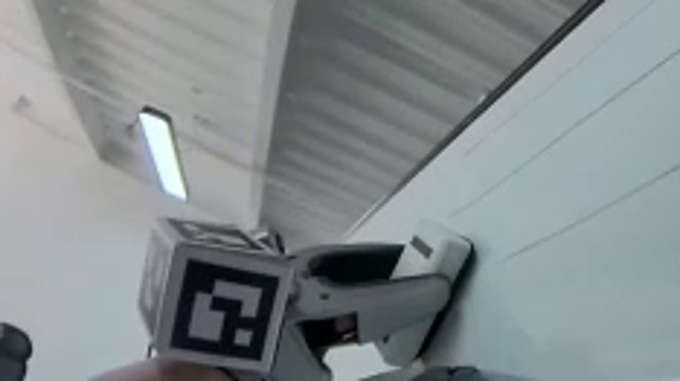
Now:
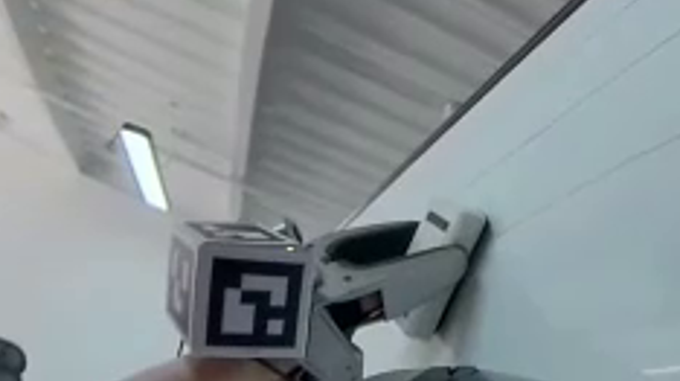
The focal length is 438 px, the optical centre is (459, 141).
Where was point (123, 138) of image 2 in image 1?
[142, 123]
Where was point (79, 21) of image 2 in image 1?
[101, 1]
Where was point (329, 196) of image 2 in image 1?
[352, 189]
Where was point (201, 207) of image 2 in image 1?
[220, 198]
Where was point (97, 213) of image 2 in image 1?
[113, 201]
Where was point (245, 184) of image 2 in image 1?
[266, 175]
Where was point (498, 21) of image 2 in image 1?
[538, 2]
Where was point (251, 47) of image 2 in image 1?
[277, 27]
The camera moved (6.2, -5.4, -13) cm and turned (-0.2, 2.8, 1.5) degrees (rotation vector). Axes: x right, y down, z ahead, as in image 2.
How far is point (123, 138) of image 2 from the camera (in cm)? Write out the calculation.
In image 1: (142, 123)
Lens distortion: too large to triangulate
Estimated depth: about 238.6 cm
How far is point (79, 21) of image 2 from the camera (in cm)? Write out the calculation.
In image 1: (101, 1)
Lens distortion: too large to triangulate
Estimated depth: about 220.9 cm
